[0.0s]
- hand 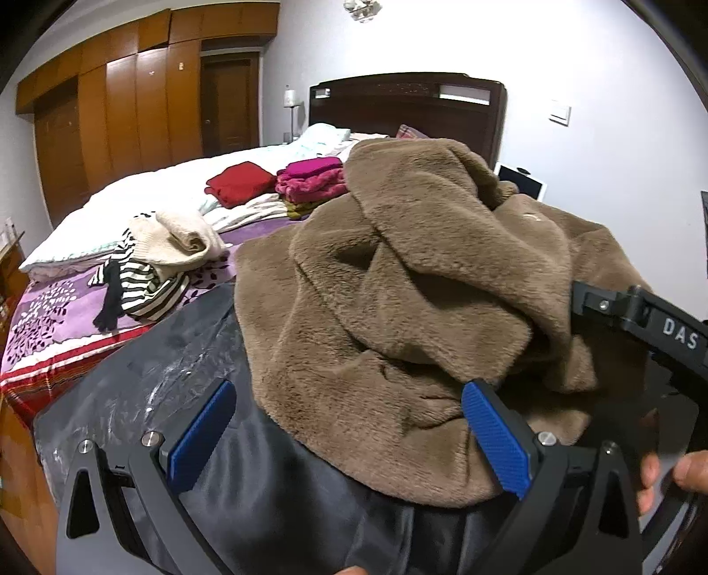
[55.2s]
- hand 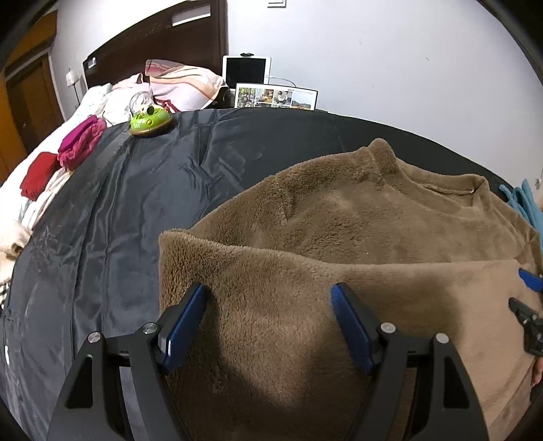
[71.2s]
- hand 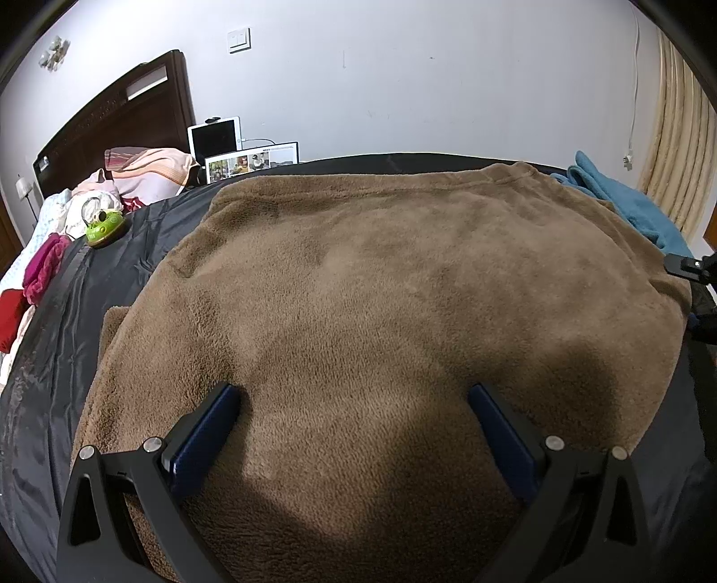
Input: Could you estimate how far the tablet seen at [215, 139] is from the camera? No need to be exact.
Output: ~68 centimeters
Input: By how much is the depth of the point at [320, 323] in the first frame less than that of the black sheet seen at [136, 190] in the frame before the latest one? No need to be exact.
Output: 4 centimeters
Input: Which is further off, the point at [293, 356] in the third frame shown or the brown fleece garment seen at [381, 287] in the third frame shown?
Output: the brown fleece garment seen at [381, 287] in the third frame shown
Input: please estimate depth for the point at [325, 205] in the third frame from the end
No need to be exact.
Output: ~19 centimeters
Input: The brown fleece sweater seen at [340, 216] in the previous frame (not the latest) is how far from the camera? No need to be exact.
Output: ~15 centimeters
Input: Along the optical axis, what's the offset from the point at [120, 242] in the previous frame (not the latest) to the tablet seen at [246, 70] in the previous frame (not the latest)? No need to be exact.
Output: ~48 centimeters
